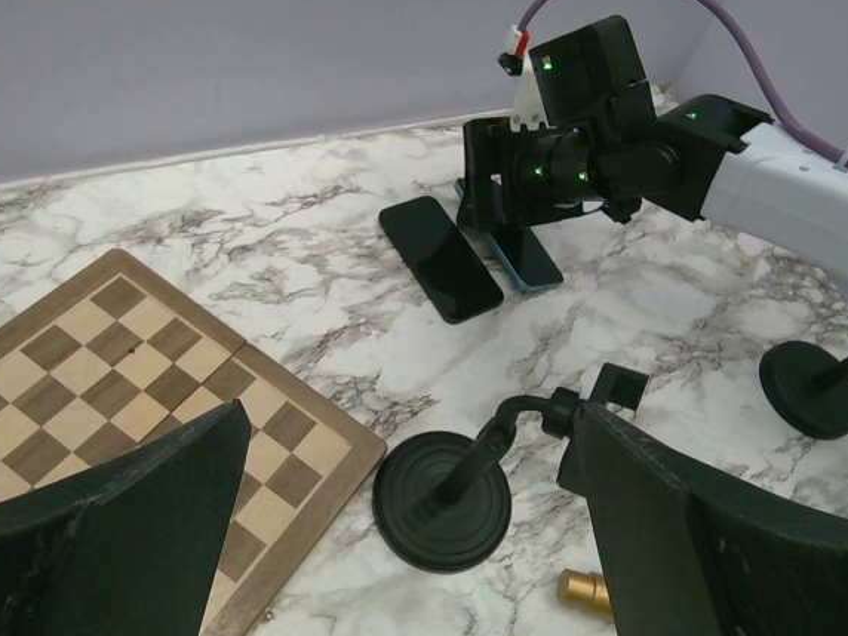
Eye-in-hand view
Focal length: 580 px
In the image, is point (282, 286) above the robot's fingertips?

yes

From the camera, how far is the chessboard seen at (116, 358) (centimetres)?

44.0 centimetres

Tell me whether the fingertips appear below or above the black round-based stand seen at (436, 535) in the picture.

above

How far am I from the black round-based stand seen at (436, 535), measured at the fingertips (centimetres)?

31.5 centimetres

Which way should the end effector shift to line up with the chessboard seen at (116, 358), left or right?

left

